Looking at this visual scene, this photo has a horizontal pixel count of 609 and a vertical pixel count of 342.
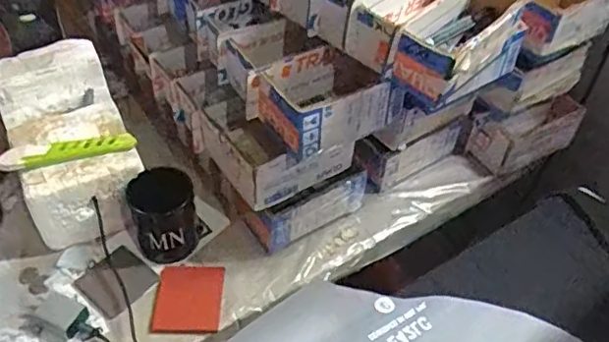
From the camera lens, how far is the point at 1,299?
71.8 cm

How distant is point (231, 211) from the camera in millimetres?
815

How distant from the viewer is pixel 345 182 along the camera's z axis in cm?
78.1

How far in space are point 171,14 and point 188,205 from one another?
0.991 feet

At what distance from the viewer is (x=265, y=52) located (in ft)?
2.517

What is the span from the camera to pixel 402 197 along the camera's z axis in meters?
0.871

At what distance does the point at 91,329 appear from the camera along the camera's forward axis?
69.3cm

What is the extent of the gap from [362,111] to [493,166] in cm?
30.6

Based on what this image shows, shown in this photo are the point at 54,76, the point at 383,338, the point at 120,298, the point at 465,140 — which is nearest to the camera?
the point at 383,338

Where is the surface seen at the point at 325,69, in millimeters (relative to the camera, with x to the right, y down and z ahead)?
(26, -126, 737)

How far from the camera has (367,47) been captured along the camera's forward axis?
0.683 meters

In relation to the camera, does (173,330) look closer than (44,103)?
Yes

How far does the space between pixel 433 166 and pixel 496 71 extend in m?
0.190

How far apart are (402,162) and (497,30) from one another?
0.261 metres

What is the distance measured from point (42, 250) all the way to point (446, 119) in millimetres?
580

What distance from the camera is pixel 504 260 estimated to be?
63.2 cm

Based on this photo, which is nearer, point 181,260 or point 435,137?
point 181,260

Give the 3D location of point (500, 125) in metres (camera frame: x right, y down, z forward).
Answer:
(0.285, -0.066, 0.860)

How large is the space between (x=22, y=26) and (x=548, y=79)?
2.481 ft

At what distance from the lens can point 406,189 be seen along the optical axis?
0.885 metres

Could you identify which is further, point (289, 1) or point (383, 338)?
point (289, 1)

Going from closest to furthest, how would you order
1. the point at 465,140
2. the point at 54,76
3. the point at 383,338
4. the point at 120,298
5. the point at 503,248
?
the point at 383,338 < the point at 503,248 < the point at 120,298 < the point at 54,76 < the point at 465,140

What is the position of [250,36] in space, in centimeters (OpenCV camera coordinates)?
(-6.7, -16.7, 73.9)
